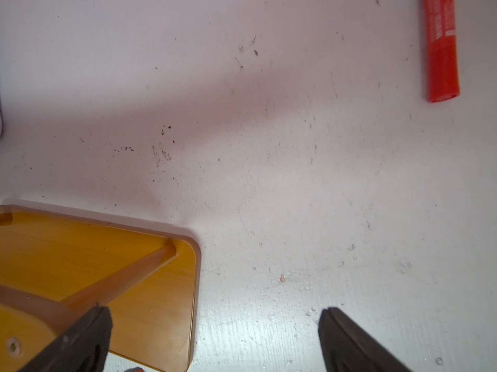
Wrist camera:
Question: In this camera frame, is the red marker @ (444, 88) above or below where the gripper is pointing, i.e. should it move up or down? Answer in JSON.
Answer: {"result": "up"}

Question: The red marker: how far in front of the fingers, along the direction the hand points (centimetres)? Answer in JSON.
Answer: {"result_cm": 10.9}

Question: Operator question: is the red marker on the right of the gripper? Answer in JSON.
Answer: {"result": true}

